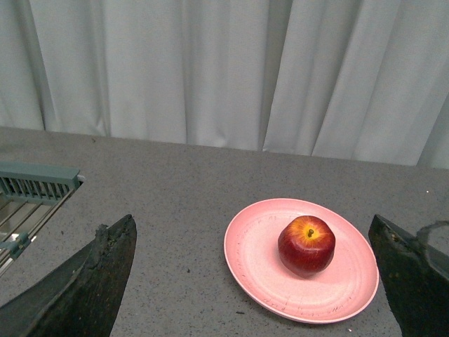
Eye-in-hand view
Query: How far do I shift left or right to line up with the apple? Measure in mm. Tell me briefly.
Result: Roughly 102 millimetres right.
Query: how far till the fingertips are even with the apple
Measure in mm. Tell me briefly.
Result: Roughly 195 millimetres ahead of the tips.
